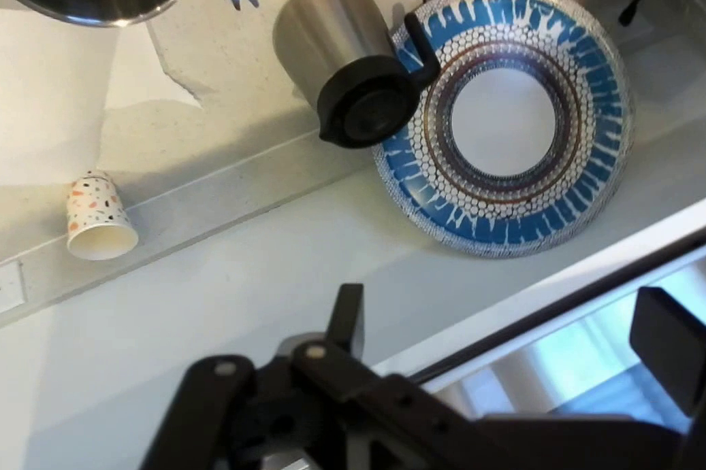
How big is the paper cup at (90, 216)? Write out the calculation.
True span: about 11.7 cm
Opposite edges: (74, 182), (110, 258)
Span in pixels = sqrt((110 - 74)^2 + (258 - 182)^2) = 84 px
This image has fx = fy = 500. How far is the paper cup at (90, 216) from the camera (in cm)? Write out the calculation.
Distance from the camera = focal length * true span / span in pixels = 500 * 11.7 / 84 = 69.6 cm
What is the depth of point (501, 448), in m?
0.076
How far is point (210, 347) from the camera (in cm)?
75.2
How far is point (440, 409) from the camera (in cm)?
8.8
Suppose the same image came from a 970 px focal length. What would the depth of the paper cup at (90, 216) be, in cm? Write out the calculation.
Distance from the camera = focal length * true span / span in pixels = 970 * 11.7 / 84 = 135.1 cm
